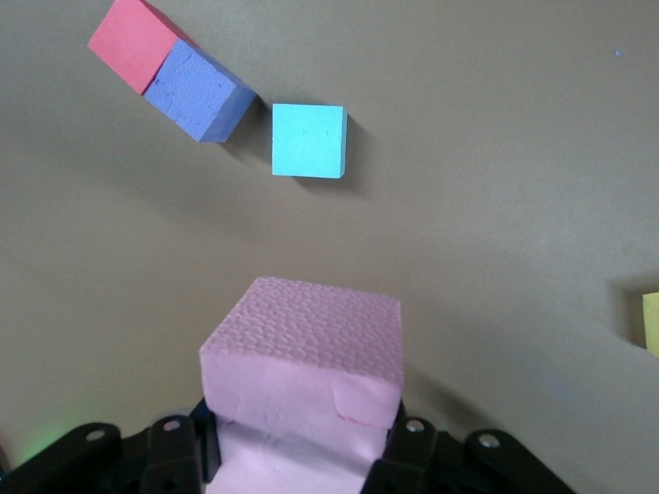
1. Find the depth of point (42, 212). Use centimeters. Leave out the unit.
44
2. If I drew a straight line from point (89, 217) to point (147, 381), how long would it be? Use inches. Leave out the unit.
8
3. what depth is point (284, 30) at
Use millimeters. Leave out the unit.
373
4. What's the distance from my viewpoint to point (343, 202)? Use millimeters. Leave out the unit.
407
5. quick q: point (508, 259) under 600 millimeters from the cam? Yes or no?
yes
